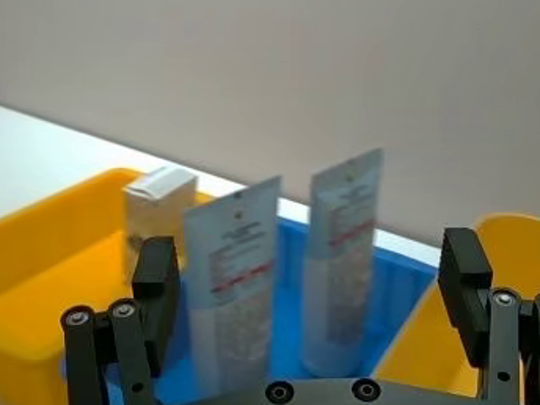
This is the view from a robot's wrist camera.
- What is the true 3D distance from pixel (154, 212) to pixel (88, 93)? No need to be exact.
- Estimated: 41 centimetres.
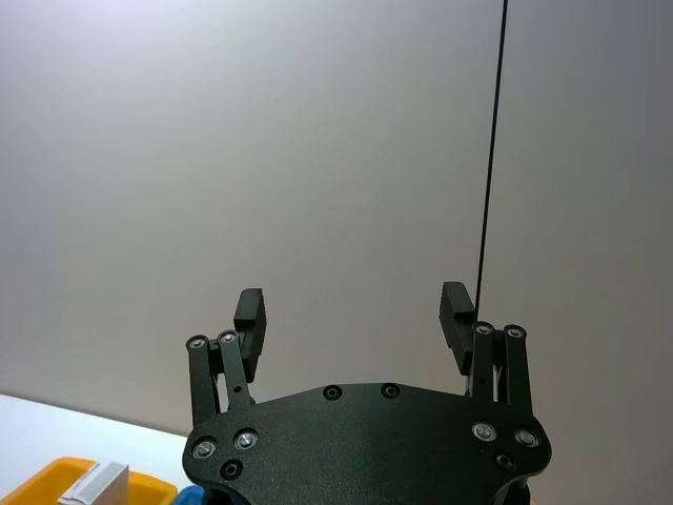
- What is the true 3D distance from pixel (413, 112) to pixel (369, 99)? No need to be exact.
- Estimated: 5 centimetres.
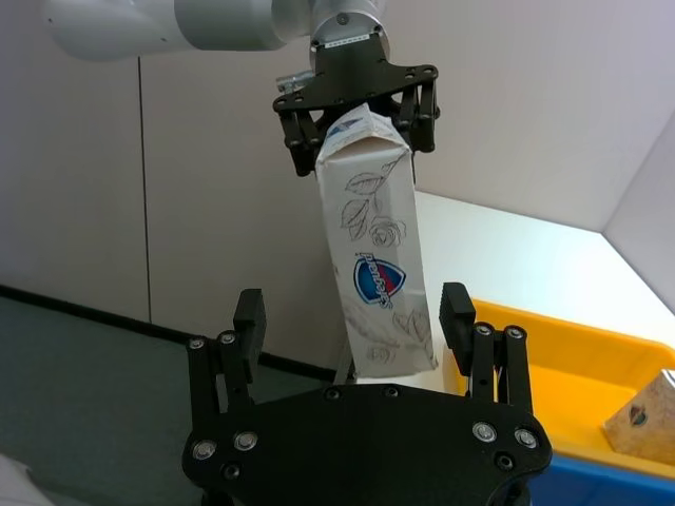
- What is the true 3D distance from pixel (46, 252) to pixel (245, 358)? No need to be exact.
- Estimated: 131 centimetres.
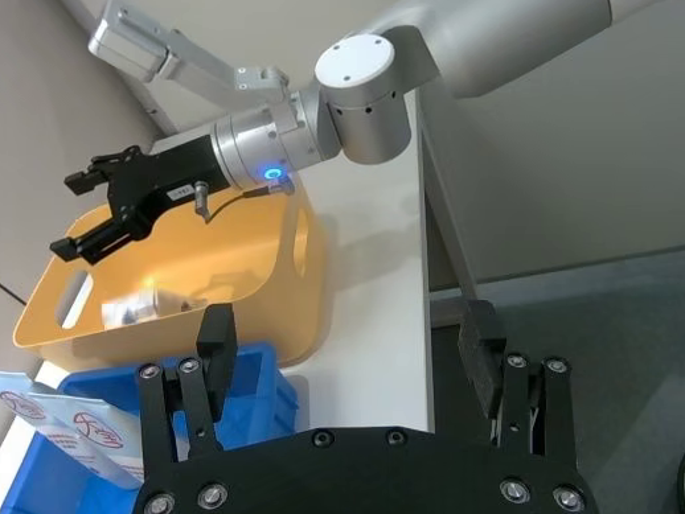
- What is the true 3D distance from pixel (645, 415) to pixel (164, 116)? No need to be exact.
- Estimated: 112 centimetres.
